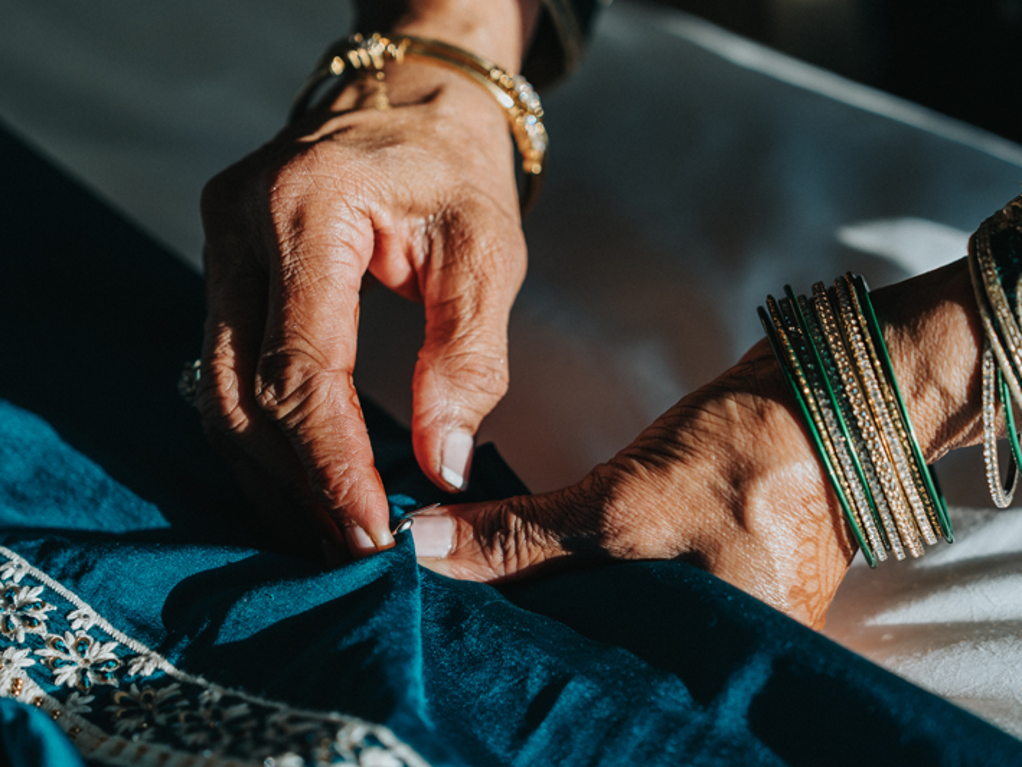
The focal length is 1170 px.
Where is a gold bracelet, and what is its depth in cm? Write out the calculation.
Location: (449, 56)
Edge pixels: (330, 45), (548, 134)
Apparent span = sqrt((548 - 330)^2 + (134 - 45)^2) = 235 px
True span ≈ 6.8 cm
Distance from the camera = focal length * true span / apparent span = 1170 * 6.8 / 235 = 33.9 cm
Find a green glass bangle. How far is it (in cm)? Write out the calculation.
Location: (839, 408)
Edge pixels: (790, 284), (885, 542)
Apparent span = sqrt((885 - 790)^2 + (542 - 284)^2) = 275 px
True span ≈ 5.7 cm
Distance from the camera = focal length * true span / apparent span = 1170 * 5.7 / 275 = 24.3 cm
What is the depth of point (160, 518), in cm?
25.7
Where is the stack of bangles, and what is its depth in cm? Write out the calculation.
Location: (859, 415)
Edge pixels: (790, 289), (914, 555)
Apparent span = sqrt((914 - 790)^2 + (555 - 289)^2) = 293 px
True span ≈ 6.1 cm
Distance from the camera = focal length * true span / apparent span = 1170 * 6.1 / 293 = 24.4 cm
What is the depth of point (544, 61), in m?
0.419
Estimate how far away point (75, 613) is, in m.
0.228
